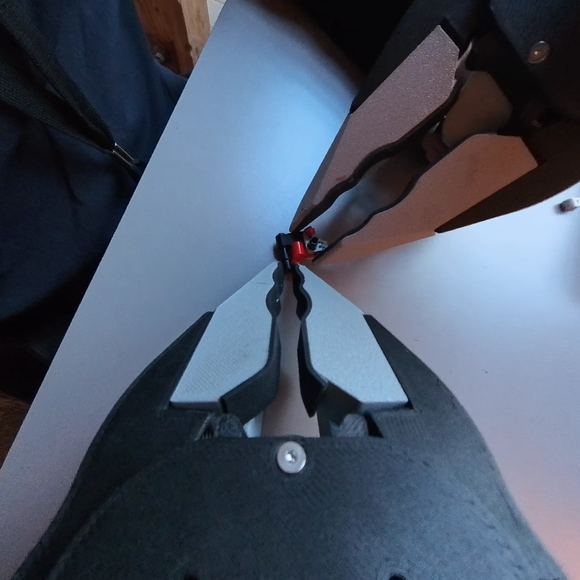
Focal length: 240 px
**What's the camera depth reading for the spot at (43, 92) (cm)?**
11.9 centimeters

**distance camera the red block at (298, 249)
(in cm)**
14.2 centimeters

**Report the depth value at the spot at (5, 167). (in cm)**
12.6 centimeters

